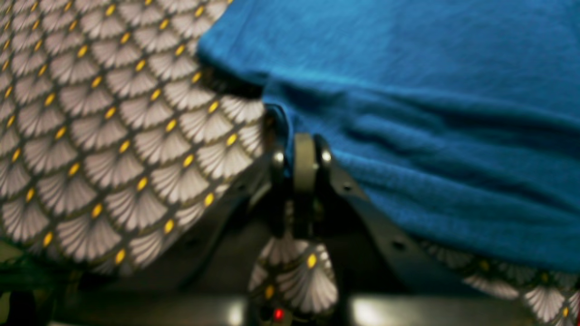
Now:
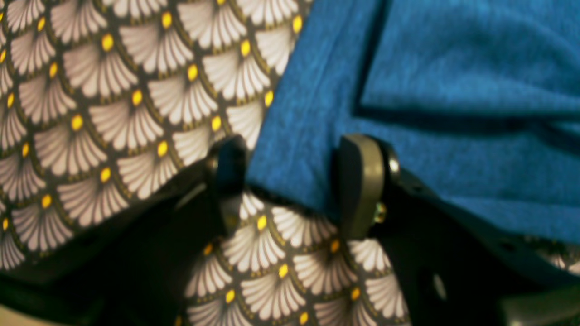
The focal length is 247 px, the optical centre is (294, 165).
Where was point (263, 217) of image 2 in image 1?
[214, 101]
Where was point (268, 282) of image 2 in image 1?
[219, 146]
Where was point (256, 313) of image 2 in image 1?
[209, 171]
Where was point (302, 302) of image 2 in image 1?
[248, 160]
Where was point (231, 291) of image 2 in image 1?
[188, 155]
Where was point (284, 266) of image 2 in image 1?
[232, 134]
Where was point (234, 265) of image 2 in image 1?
[191, 135]
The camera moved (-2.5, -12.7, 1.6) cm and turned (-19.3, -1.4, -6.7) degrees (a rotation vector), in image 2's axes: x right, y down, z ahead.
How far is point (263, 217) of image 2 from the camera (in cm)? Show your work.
Same point in image 1: (214, 101)
Lens distortion: small
Without the rotation = (214, 101) rotated by (19.3, 1.4, 6.7) degrees = (222, -10)
Parallax in y = -10 − 217 = -227 px
Pixels from centre = -10 − 165 = -175 px
Depth = (focal length × move down − pixels from centre × move ahead) / parallax = (247 × (-12.7) − (-175) × 1.6) / (-227) = (-3136.9 − (-280)) / (-227) = -2856.9 / (-227) = 12.6 cm
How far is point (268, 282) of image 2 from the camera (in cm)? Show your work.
Same point in image 1: (219, 146)
Lens distortion: small
Without the rotation = (219, 146) rotated by (19.3, 1.4, 6.7) degrees = (227, 48)
Parallax in y = 48 − 282 = -234 px
Pixels from centre = 48 − 165 = -117 px
Depth = (focal length × move down − pixels from centre × move ahead) / parallax = (247 × (-12.7) − (-117) × 1.6) / (-234) = (-3136.9 − (-187.2)) / (-234) = -2949.7 / (-234) = 12.6 cm
